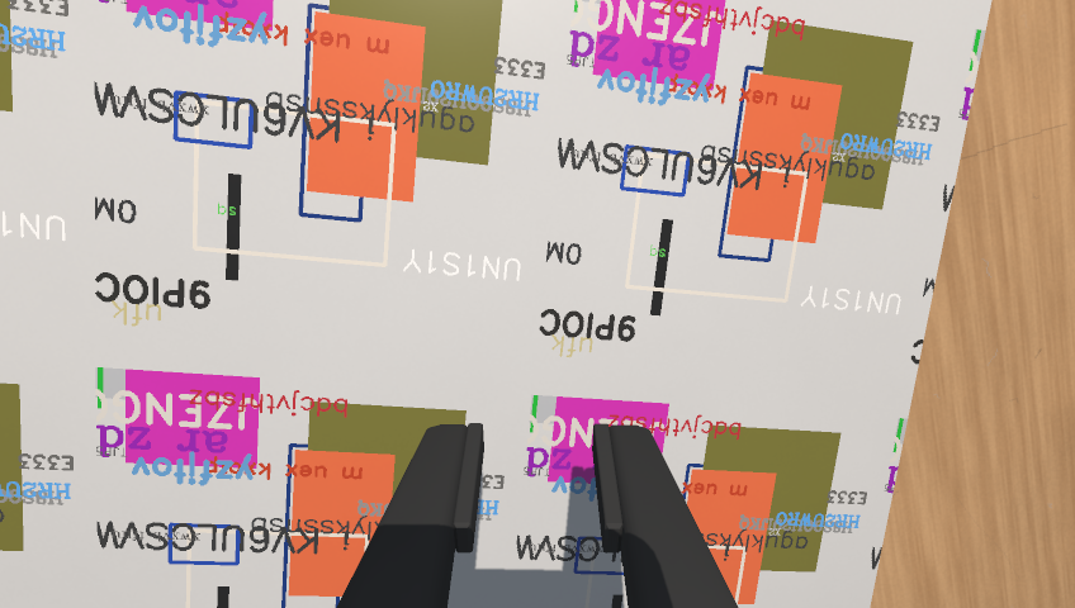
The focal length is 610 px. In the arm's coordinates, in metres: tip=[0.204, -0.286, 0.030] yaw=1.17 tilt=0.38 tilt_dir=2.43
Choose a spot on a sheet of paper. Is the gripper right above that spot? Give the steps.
Sheet of paper: pixel (462, 271)
Where the gripper would land: (525, 396)
Gap right in the picture: about -0.012 m
Gap up in the picture: about 0.025 m
Picture right, in the arm's axes = (cos(yaw), sin(yaw)) = (cos(1.17), sin(1.17)) = (0.390, 0.921)
Picture up, in the arm's axes = (-sin(yaw), cos(yaw)) = (-0.921, 0.390)
Move = gap right * picture right + gap up * picture up = -0.012 * (0.390, 0.921) + 0.025 * (-0.921, 0.390) = (-0.028, -0.001) m
New position = tip + move = (0.204, -0.286) + (-0.028, -0.001) = (0.176, -0.287) m
Distance to move = sqrt((-0.028)^2 + (-0.001)^2) = 0.028 m
Lined up (within 0.02 m)? 0.028 >= 0.02, so no
